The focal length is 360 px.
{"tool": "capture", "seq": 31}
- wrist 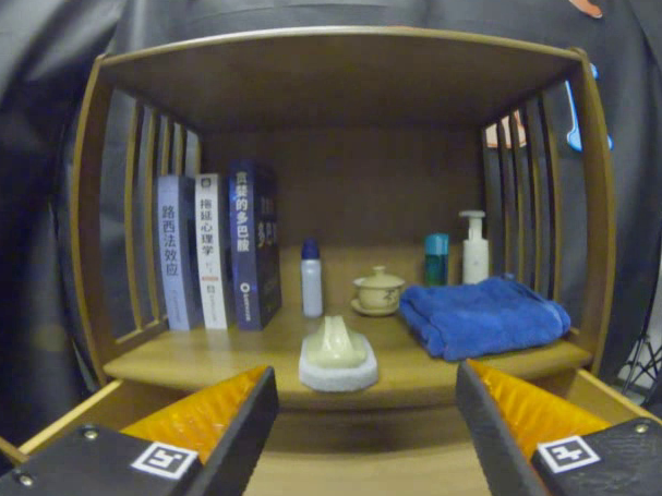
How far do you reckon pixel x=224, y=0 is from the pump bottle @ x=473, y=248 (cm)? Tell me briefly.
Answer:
Estimated: 85.0 cm.
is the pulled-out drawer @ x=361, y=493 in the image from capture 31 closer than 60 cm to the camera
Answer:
yes
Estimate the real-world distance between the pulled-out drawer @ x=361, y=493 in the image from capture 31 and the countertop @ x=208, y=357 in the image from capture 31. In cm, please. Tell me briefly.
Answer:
Roughly 24.3 cm.
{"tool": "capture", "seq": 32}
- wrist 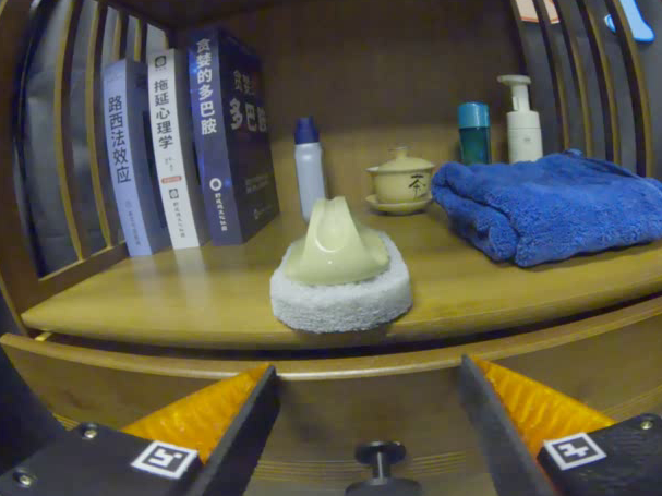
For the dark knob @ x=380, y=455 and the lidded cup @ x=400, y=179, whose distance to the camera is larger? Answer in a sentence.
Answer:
The lidded cup is farther.
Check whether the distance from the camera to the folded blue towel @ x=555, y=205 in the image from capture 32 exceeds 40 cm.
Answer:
no
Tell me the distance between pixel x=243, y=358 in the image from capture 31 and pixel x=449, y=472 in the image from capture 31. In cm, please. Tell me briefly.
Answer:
Close to 27.4 cm.
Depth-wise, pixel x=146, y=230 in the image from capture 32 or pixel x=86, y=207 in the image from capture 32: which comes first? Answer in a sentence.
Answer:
The nearer one is pixel x=86, y=207 in the image from capture 32.
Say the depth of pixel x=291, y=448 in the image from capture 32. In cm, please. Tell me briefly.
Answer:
15.4 cm, roughly.
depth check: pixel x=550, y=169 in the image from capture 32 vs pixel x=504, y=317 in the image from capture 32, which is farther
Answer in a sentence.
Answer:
Pixel x=550, y=169 in the image from capture 32 is the more distant one.
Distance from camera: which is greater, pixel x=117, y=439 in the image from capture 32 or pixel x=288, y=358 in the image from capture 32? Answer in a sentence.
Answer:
Pixel x=288, y=358 in the image from capture 32 is the farther one.
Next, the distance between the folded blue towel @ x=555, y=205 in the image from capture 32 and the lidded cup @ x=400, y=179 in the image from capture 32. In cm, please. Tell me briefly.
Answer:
Looks like 20.5 cm.
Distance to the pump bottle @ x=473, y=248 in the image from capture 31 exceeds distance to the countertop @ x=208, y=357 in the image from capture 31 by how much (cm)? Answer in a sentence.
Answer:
I'd say 16.0 cm.
